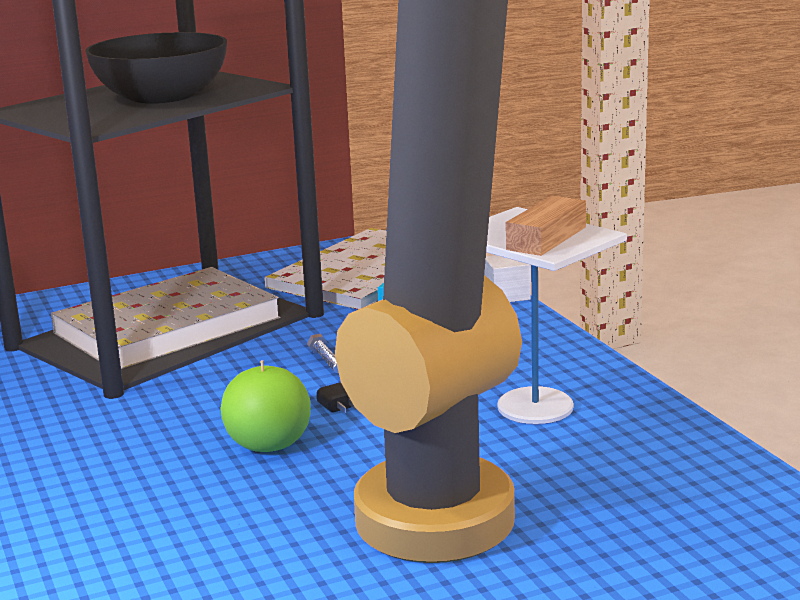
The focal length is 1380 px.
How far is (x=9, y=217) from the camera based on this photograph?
6.506 ft

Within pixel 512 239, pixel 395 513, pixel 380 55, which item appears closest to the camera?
pixel 395 513

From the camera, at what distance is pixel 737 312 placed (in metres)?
3.997

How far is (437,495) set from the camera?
1.105 metres

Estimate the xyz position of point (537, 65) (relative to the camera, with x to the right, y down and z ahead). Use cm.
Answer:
(47.2, -80.4, 471.6)

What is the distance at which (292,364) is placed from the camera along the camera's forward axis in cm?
147.7

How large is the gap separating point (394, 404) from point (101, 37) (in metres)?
1.084

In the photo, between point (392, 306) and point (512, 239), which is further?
point (512, 239)

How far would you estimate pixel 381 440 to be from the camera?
130.3 centimetres

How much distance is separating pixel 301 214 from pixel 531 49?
327.1 centimetres

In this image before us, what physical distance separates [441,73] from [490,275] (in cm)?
67.5

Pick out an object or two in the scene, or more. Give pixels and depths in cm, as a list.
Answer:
- bolt (323, 350): 147.4 cm
- bowl (158, 72): 141.0 cm

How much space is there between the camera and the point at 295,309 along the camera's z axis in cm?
161.2

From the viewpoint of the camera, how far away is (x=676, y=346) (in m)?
3.785

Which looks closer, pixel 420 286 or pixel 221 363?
pixel 420 286

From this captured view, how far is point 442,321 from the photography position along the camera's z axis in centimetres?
104.7

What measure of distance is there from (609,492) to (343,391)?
0.997ft

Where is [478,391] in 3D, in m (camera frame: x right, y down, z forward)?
(0.063, 0.073, 1.098)
